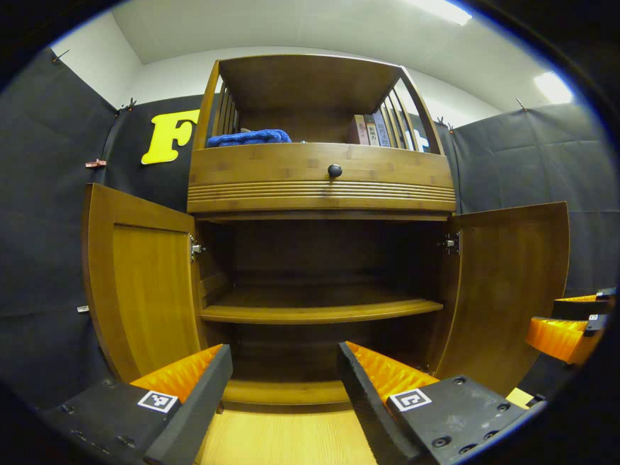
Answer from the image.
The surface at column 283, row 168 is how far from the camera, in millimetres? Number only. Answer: 416
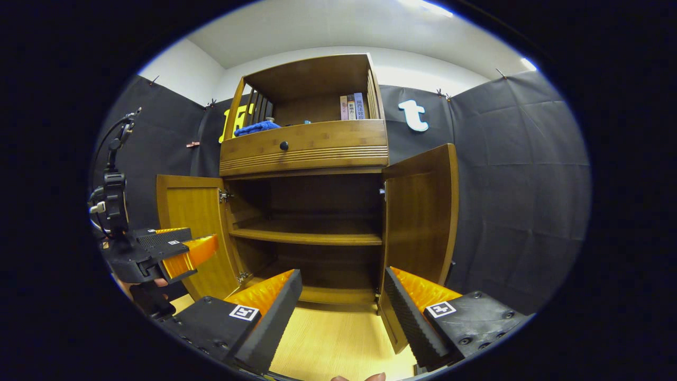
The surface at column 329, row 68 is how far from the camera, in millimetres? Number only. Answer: 541
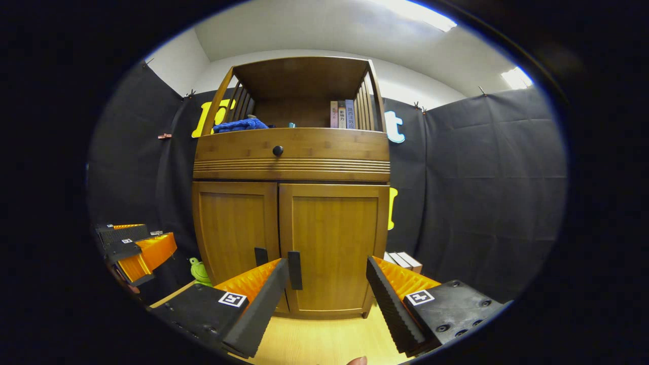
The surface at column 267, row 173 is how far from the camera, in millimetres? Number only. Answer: 374
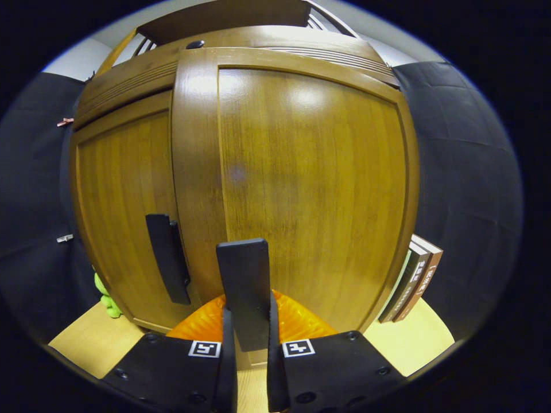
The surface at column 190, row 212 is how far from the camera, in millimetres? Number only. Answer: 130
